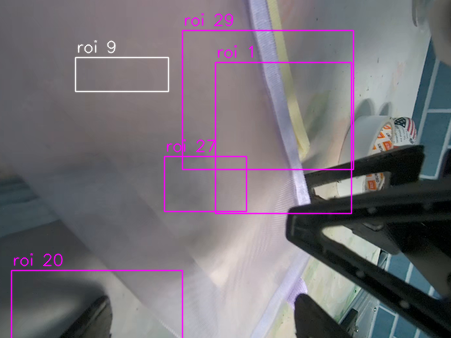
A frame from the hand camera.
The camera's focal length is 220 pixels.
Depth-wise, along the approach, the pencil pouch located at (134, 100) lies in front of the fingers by 2 centimetres.
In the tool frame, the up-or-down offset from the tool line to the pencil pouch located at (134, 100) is 7 centimetres up.
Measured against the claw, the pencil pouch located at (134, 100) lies left.
